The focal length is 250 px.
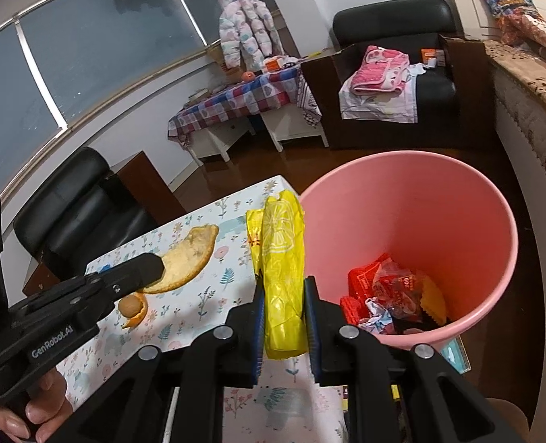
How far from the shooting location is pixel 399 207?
303 millimetres

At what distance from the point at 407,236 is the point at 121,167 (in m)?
1.19

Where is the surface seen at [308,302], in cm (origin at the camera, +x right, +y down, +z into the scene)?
(1.4, 3.4, 10.0)

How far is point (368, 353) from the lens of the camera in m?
0.07

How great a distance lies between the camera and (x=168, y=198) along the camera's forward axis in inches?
47.33

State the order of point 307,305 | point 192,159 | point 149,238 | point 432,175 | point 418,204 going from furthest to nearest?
point 192,159
point 149,238
point 418,204
point 432,175
point 307,305

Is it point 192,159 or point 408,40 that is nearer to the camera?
point 408,40

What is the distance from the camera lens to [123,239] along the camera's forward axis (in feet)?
3.30

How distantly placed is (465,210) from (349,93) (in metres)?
1.02

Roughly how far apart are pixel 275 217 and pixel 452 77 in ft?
3.86

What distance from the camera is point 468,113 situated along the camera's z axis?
30.30 inches

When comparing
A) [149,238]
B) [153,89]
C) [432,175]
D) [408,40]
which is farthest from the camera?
[153,89]

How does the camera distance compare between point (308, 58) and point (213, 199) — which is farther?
point (213, 199)

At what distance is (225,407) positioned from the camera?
169 mm

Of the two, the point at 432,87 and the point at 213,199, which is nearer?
the point at 432,87

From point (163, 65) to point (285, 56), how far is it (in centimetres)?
116.8

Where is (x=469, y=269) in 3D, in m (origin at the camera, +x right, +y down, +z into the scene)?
(0.234, 0.058, 0.224)

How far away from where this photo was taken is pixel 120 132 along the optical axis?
156.8cm

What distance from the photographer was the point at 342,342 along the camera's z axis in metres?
0.07

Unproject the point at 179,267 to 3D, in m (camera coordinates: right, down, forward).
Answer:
(-0.060, 0.030, 0.151)

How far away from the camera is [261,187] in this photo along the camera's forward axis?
0.38 meters

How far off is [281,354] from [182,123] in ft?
6.79

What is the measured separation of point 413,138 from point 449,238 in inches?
39.30
